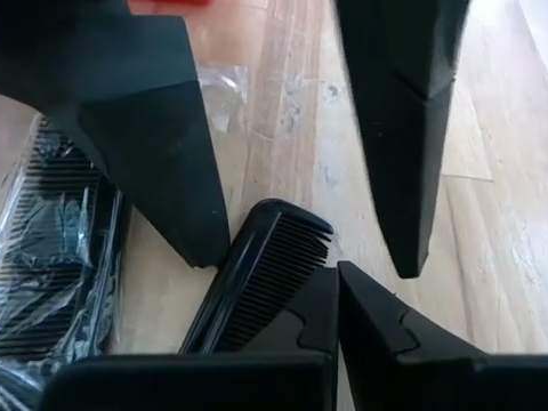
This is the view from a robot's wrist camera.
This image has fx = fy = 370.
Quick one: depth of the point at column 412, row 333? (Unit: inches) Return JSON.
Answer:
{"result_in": 2.5}
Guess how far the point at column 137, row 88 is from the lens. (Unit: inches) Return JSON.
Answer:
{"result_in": 3.6}
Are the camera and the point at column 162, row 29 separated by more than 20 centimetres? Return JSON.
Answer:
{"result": false}
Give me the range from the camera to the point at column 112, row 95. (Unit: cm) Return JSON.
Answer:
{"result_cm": 9.1}
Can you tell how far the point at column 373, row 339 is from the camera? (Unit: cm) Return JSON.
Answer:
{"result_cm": 6.8}
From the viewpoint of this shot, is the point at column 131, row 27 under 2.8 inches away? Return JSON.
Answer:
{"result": false}
